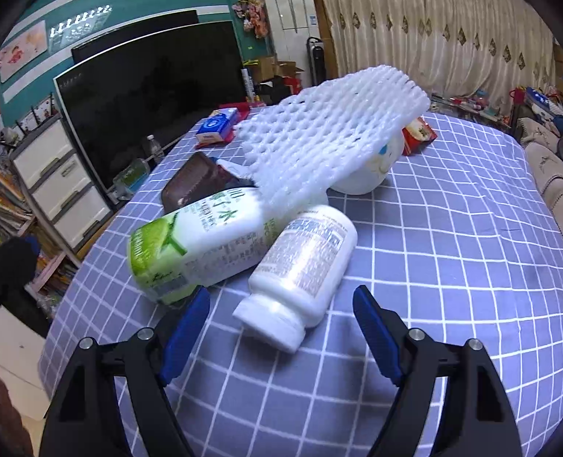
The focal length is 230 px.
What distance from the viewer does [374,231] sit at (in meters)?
0.172

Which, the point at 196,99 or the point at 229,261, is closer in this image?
the point at 229,261

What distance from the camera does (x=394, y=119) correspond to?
0.126 metres

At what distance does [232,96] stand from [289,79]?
625mm

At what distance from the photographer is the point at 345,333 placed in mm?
123

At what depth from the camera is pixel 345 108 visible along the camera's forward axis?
0.140 m

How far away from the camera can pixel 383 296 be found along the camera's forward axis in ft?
0.438

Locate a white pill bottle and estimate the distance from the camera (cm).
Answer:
[302, 273], 11.1 cm

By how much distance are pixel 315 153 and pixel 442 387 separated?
170 millimetres

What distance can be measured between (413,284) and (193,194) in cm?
20.9

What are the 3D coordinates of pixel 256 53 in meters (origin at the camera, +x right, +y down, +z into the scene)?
(-0.250, -1.799, 1.798)

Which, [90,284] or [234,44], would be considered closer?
[90,284]

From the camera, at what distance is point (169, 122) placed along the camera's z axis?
1276 mm

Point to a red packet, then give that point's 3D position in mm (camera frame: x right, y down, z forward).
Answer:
[419, 134], at (180, -123, 236)

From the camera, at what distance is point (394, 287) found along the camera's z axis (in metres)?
0.136

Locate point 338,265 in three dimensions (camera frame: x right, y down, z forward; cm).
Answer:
(3.1, 2.0, 12.0)

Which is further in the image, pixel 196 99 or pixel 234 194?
pixel 196 99

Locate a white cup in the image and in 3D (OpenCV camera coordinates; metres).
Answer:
(367,171), at (0.068, -0.046, 0.166)

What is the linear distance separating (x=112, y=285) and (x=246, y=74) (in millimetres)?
1908

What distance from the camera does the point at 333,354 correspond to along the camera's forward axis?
0.378ft
